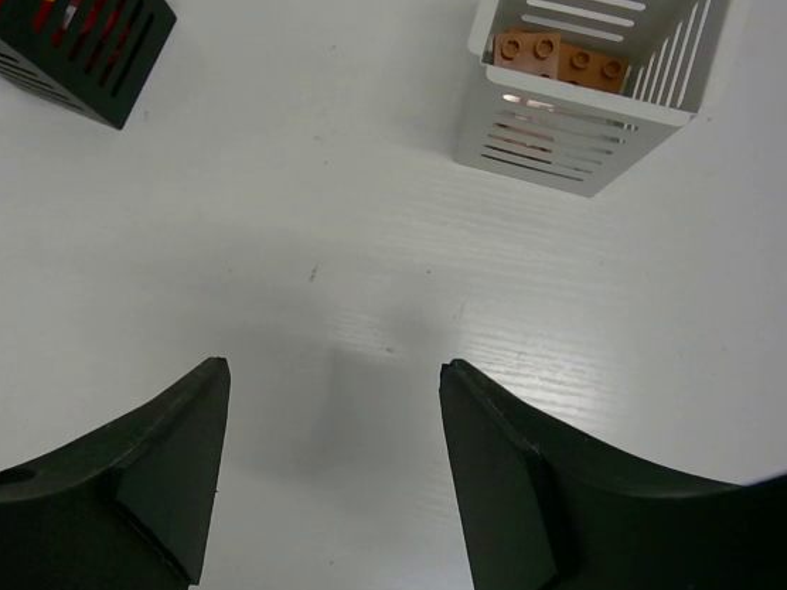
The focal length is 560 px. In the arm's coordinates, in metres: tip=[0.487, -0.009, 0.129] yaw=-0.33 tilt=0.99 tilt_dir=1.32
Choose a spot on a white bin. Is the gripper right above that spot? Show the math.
White bin: at (660, 6)
Going straight down, the gripper lands at: (370, 365)
Error right in the picture ≈ 0.133 m
Error up in the picture ≈ 0.153 m
Picture right, in the arm's axes = (cos(yaw), sin(yaw)) = (cos(-0.33), sin(-0.33)) = (0.946, -0.324)
Picture up, in the arm's axes = (-sin(yaw), cos(yaw)) = (0.324, 0.946)
Move = error right × picture right + error up × picture up = 0.133 × (0.946, -0.324) + 0.153 × (0.324, 0.946) = (0.175, 0.102) m
Goal = tip + move = (0.487, -0.009) + (0.175, 0.102) = (0.662, 0.093) m
Length of the move = √(0.175² + 0.102²) = 0.203 m
Lined up (within 0.02 m)? 0.203 ≥ 0.02, so no
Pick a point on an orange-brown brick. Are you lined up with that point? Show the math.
Orange-brown brick: at (530, 53)
Going straight down, the gripper lands at: (370, 365)
Error right in the picture ≈ 0.085 m
Error up in the picture ≈ 0.156 m
Picture right, in the arm's axes = (cos(yaw), sin(yaw)) = (cos(-0.33), sin(-0.33)) = (0.946, -0.324)
Picture up, in the arm's axes = (-sin(yaw), cos(yaw)) = (0.324, 0.946)
Move = error right × picture right + error up × picture up = 0.085 × (0.946, -0.324) + 0.156 × (0.324, 0.946) = (0.131, 0.120) m
Goal = tip + move = (0.487, -0.009) + (0.131, 0.120) = (0.618, 0.111) m
Length of the move = √(0.131² + 0.120²) = 0.178 m
Lined up (within 0.02 m)? 0.178 ≥ 0.02, so no
